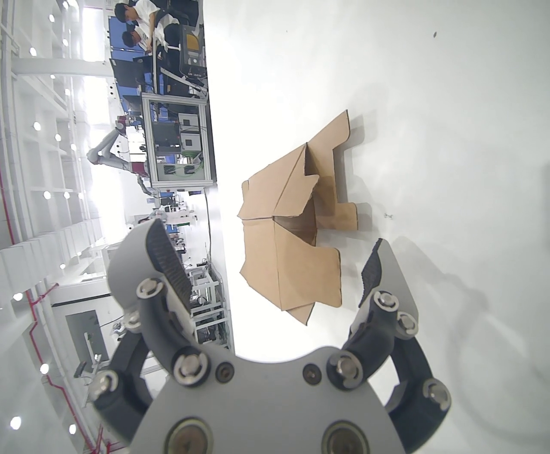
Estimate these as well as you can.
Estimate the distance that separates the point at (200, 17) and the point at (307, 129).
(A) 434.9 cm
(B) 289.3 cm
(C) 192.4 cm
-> A
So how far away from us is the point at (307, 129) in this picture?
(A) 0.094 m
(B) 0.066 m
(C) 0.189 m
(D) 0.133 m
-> C
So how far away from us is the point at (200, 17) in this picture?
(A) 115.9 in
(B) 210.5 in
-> A
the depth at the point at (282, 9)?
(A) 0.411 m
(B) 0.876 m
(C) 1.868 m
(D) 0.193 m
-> D
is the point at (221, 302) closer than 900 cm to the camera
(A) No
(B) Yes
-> B
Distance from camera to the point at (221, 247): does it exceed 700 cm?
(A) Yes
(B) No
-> B
